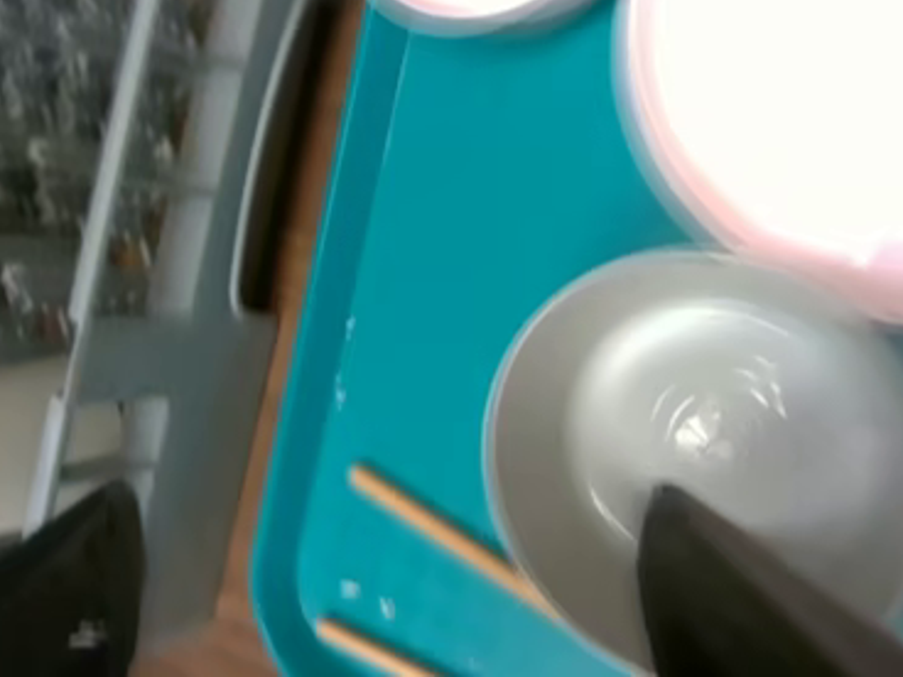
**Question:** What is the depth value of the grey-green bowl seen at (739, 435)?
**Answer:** around 25.4 cm

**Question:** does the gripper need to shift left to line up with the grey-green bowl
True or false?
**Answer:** false

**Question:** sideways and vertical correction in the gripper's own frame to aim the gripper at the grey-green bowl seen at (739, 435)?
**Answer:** 11.2 cm to the right / 9.4 cm down

